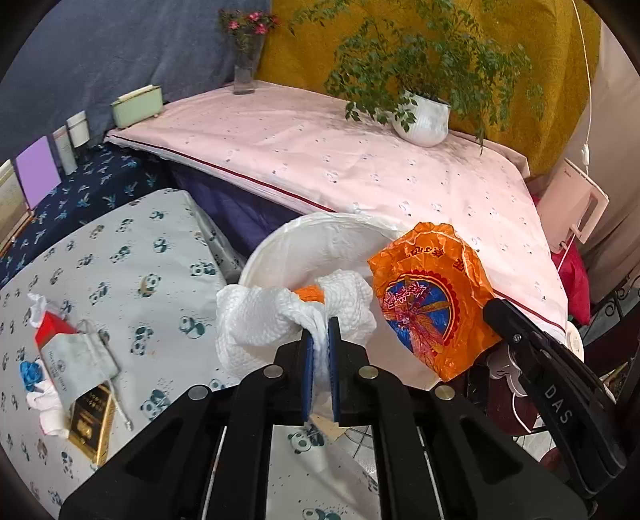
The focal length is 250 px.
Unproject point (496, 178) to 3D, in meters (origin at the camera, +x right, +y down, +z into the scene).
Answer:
(0.490, -0.229, 0.534)

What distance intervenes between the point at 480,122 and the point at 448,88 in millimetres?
173

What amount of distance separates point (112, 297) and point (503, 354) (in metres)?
0.762

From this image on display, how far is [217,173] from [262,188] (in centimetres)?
10.5

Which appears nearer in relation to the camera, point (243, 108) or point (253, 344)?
point (253, 344)

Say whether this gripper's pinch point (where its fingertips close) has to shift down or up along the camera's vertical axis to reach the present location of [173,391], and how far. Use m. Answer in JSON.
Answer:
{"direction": "down", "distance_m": 0.092}

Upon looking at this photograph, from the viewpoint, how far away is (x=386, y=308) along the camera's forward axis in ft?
0.640

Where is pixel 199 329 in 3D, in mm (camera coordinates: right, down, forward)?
(-128, 72, 228)

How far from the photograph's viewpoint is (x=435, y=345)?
169 mm

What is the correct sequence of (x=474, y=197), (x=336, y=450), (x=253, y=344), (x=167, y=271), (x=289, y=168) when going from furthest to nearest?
1. (x=474, y=197)
2. (x=289, y=168)
3. (x=167, y=271)
4. (x=336, y=450)
5. (x=253, y=344)

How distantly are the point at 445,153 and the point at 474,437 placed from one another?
27.42 inches

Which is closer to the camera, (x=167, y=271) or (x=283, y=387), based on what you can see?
(x=283, y=387)

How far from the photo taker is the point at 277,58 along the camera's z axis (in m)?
0.804

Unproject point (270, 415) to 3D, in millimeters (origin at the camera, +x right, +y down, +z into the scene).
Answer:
(-15, 47, 63)

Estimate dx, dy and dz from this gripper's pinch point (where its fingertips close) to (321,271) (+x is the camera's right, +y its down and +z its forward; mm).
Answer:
(0, -17, 265)

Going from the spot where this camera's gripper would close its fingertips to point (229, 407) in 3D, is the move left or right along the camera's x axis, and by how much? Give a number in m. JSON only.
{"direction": "left", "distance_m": 0.029}

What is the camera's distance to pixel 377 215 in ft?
1.070

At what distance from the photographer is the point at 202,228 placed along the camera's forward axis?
480mm

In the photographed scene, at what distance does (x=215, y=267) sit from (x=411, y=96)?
0.560 metres

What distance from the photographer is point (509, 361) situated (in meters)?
0.414

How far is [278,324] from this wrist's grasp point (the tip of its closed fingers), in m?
0.024

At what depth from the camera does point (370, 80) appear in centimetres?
45.6

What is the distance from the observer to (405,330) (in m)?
0.188

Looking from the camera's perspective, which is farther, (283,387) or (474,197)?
(474,197)

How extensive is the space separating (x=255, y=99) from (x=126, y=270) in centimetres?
79.2

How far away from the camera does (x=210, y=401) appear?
61 mm

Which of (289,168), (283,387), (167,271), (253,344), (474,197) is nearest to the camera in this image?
(283,387)
